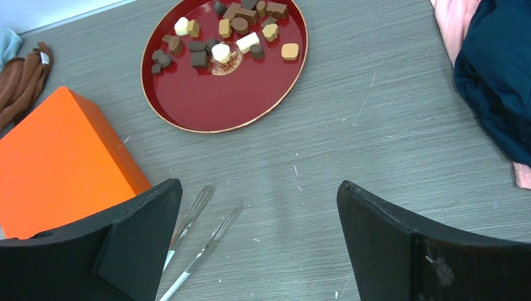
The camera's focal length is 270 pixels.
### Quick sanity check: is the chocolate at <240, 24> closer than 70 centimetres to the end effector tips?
Yes.

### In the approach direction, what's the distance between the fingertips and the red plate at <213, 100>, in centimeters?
28.6 centimetres.

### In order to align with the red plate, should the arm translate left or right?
Left.

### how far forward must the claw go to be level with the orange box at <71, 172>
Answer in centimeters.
15.8 centimetres.

